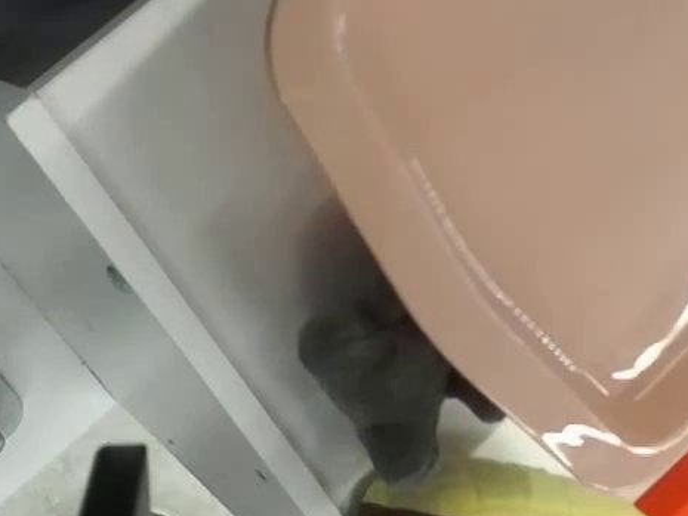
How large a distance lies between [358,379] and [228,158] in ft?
0.20

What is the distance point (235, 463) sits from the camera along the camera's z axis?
32.7cm

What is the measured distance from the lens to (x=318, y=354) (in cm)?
25.3

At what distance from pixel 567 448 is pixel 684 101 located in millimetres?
77

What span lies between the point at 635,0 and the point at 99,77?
11.0 centimetres

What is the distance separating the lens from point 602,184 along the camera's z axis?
233mm

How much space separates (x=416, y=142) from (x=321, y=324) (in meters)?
0.07

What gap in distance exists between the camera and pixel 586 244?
0.23 meters

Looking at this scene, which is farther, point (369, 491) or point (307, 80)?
point (369, 491)

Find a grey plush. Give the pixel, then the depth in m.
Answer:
(382, 383), 0.259 m

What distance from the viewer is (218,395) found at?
10.43 inches

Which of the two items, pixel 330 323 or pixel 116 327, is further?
pixel 116 327

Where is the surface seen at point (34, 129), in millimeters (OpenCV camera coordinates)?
(-65, -27, 227)

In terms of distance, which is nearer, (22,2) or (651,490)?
(22,2)

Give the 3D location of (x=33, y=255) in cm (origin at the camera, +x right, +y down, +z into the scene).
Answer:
(-12.1, -0.1, 41.7)

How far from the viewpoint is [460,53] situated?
0.675 feet

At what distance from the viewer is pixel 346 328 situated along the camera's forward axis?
0.25 meters

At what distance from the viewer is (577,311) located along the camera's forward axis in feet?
0.78
